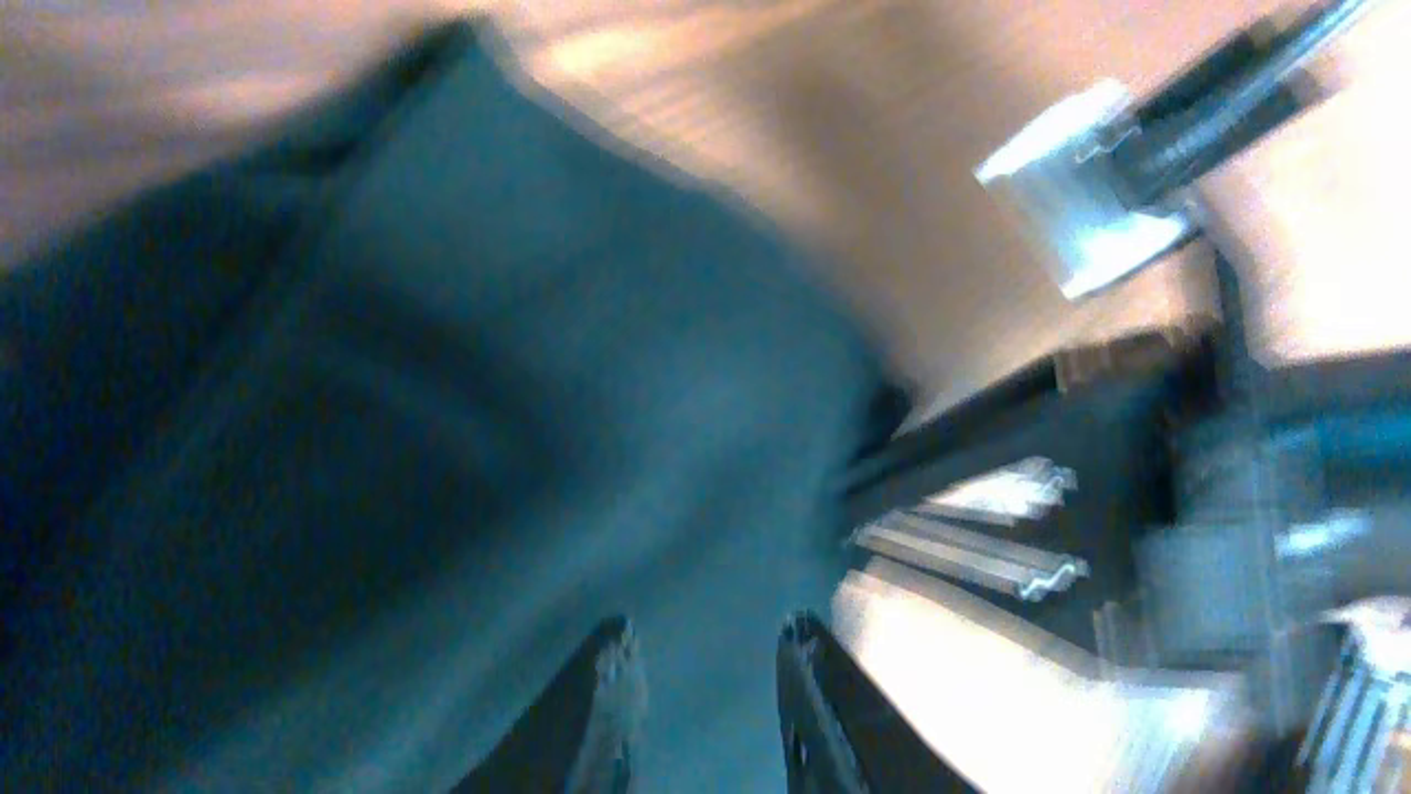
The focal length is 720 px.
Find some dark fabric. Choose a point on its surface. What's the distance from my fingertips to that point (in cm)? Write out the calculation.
Where the fingertips would meet: pixel (704, 652), depth ~ 9.5 cm
Dark fabric: pixel (516, 428), depth ~ 19.0 cm
Forward = object depth - fingertip depth = 19.0 - 9.5 = 9.5 cm
Right of the fingertips ~ -5.1 cm
Down from the fingertips ~ -2.6 cm
Straight-line distance = sqrt(forward**2 + right**2 + down**2) = sqrt(9.5**2 + (-5.1)**2 + (-2.6)**2) = 11.1 cm
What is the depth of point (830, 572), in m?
0.231
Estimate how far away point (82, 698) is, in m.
0.138
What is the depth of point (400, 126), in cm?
18.5
